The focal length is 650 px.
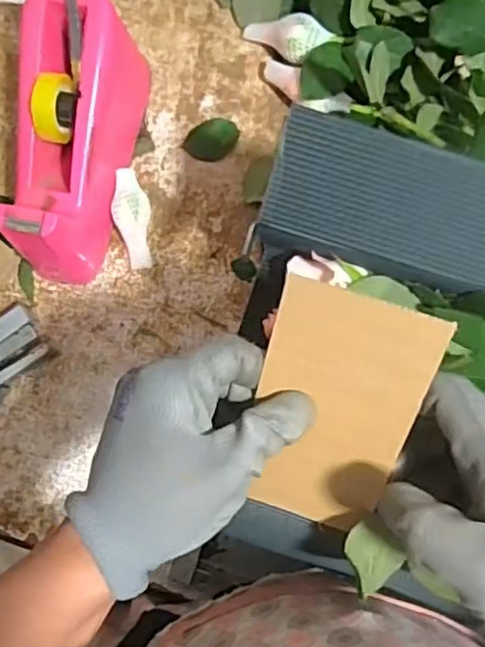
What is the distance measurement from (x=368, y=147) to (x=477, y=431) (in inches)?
6.78

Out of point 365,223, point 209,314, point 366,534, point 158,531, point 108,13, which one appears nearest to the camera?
point 158,531

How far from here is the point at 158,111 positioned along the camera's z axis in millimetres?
584

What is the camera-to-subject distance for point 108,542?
0.285 m

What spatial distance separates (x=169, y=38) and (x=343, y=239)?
310 mm

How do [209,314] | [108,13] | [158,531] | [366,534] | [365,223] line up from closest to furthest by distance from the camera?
[158,531]
[366,534]
[365,223]
[108,13]
[209,314]

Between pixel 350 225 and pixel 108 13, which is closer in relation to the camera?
pixel 350 225

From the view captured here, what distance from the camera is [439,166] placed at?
370mm

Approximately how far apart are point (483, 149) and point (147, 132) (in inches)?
10.94

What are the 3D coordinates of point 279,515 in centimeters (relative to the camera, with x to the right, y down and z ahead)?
(2.1, 11.3, 37.4)

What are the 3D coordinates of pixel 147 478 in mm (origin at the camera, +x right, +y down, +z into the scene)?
(-43, 70, 289)

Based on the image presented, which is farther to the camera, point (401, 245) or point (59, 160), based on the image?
point (59, 160)

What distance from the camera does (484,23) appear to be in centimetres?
48.1

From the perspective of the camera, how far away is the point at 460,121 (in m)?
0.543

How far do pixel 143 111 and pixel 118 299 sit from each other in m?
0.161

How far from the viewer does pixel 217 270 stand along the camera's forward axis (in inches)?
22.12

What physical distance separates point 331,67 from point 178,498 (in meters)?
0.382

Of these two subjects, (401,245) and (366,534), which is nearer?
(366,534)

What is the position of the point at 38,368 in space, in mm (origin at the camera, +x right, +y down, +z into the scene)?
(-175, 40, 557)

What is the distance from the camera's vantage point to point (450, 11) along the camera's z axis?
1.594 feet

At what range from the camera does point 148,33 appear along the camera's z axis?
1.947ft

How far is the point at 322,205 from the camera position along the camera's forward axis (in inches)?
15.05

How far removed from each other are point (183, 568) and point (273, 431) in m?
0.251
